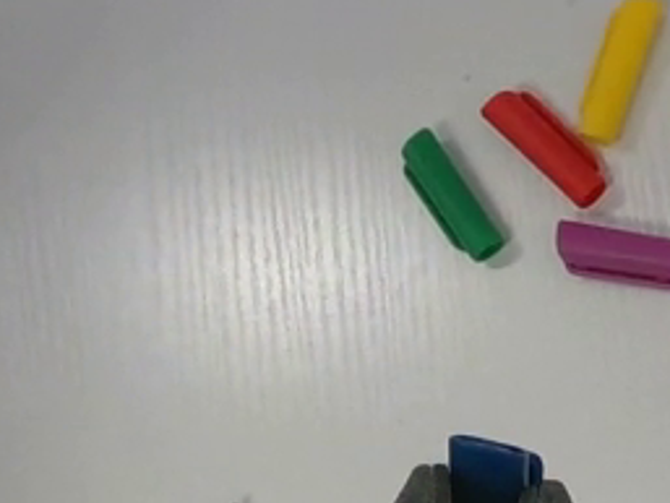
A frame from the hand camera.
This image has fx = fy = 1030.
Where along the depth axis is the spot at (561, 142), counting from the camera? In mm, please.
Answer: 289 millimetres
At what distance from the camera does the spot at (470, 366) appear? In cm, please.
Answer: 29.7 centimetres
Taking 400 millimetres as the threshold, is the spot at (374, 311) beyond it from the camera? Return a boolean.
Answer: false
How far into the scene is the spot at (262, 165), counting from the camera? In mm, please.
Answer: 341 millimetres
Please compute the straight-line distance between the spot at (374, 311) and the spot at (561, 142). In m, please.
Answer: 0.076 metres
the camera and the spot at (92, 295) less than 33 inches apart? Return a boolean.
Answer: true
